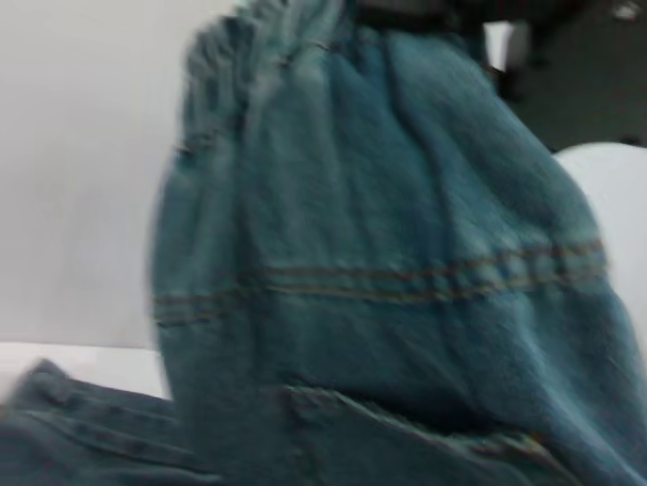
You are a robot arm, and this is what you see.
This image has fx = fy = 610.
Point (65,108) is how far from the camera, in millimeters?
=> 315 millimeters
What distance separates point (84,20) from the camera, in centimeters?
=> 30.1 centimeters
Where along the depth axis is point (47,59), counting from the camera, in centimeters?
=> 30.1 centimeters
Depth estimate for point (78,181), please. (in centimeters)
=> 33.5 centimeters
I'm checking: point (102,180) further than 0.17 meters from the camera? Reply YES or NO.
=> YES
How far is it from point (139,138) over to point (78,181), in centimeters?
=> 4.0 centimeters
